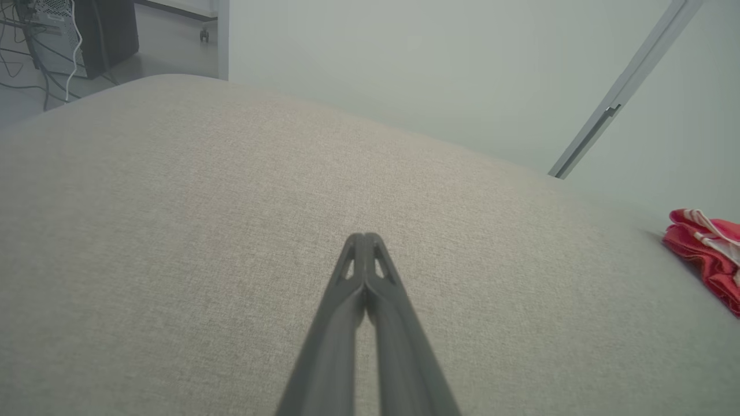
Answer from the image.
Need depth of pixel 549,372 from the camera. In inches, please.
Looks like 7.9 inches.
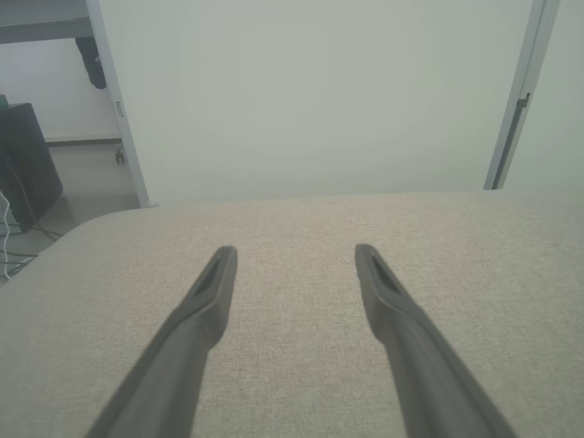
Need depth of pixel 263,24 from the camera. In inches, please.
Looks like 21.8 inches.
